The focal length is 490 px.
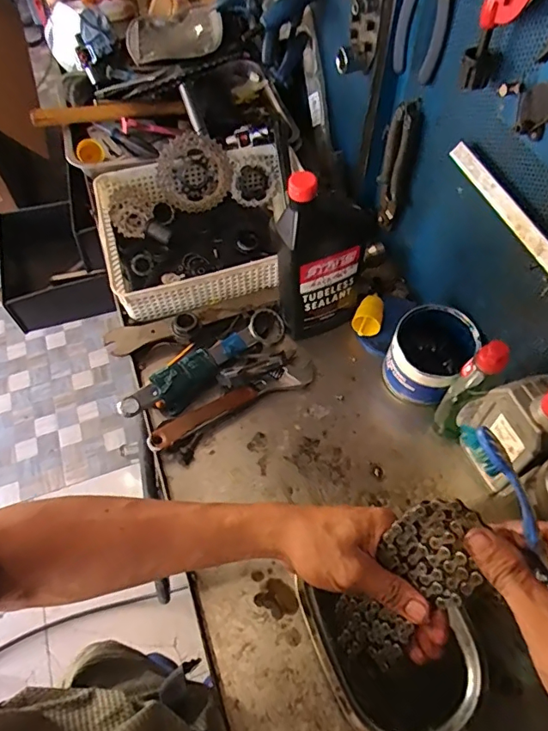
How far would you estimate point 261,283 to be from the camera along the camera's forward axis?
740mm

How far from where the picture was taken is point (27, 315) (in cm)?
119.4

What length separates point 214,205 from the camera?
0.836 m

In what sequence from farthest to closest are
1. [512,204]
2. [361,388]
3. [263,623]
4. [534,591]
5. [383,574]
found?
1. [361,388]
2. [263,623]
3. [512,204]
4. [383,574]
5. [534,591]

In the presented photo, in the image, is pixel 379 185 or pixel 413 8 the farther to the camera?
pixel 379 185

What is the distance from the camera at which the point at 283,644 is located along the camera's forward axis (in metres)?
0.513

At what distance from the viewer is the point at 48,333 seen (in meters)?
1.759

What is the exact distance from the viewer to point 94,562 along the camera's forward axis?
375 millimetres

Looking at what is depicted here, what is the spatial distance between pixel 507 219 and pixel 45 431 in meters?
1.533

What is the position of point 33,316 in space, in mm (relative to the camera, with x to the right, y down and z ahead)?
(-588, -121, 1201)

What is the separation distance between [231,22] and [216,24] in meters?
0.027

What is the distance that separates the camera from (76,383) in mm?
1687

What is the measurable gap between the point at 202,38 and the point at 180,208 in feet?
1.194

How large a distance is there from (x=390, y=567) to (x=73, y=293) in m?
1.035

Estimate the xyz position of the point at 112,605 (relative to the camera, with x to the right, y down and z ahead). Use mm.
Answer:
(-425, 630, 1291)

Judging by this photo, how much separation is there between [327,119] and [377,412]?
514 mm

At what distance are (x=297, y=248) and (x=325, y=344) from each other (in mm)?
187

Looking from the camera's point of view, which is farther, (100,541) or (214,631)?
(214,631)

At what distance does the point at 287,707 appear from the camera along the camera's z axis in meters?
0.483

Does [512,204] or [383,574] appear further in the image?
[512,204]

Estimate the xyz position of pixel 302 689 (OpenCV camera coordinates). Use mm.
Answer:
(29, 324, 492)

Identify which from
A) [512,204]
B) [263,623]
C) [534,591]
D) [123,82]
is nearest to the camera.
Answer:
[534,591]

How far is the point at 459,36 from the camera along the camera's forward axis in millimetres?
500
